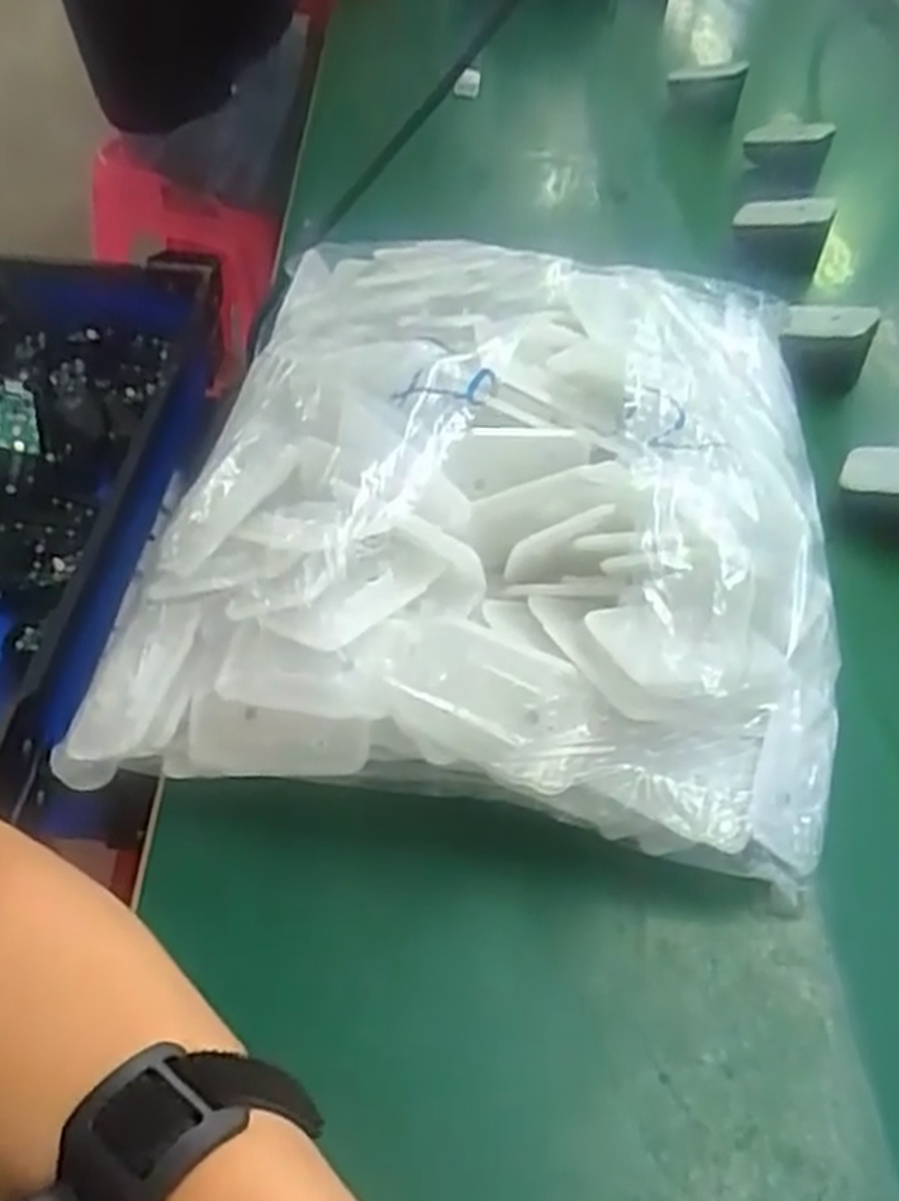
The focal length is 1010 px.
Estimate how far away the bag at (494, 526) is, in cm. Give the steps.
Edges: (55, 747), (820, 860)
Actual size ≈ 33.9 cm
Apparent size = √((820 - 55)² + (860 - 747)²) = 773 px
Distance = focal length · actual size / apparent size = 1010 · 33.9 / 773 = 44.3 cm
